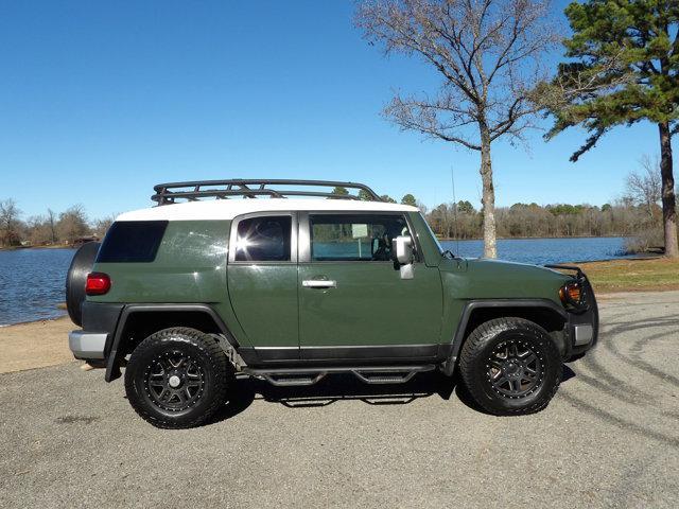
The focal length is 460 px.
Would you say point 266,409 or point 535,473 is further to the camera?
point 266,409

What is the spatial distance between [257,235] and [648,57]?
71.7 ft

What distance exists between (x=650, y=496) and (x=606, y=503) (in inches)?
11.3

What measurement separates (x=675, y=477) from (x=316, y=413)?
266cm

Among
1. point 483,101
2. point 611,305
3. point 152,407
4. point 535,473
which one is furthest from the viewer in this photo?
point 483,101

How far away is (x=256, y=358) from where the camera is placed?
13.0 ft

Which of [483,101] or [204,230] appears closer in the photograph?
[204,230]

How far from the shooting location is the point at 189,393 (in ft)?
13.0

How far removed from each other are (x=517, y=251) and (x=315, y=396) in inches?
1873

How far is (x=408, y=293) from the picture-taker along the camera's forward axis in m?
3.96

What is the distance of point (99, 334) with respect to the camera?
3.87 meters

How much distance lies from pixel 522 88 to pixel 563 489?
13241 mm

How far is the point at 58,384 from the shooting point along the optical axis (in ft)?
17.2

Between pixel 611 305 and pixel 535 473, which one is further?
pixel 611 305

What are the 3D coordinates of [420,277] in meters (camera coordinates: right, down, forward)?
(0.70, 0.20, 4.00)

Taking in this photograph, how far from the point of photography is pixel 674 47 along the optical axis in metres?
19.7

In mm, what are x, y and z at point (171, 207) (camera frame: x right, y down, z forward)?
(-1522, -427, 4168)

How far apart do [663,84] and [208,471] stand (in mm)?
23350

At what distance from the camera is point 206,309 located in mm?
3861

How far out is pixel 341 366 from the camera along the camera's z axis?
13.1 ft

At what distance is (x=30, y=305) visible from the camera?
53.8ft

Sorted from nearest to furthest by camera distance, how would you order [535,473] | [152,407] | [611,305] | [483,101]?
[535,473]
[152,407]
[611,305]
[483,101]

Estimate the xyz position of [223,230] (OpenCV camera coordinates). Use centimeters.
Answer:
(-101, -21, 402)
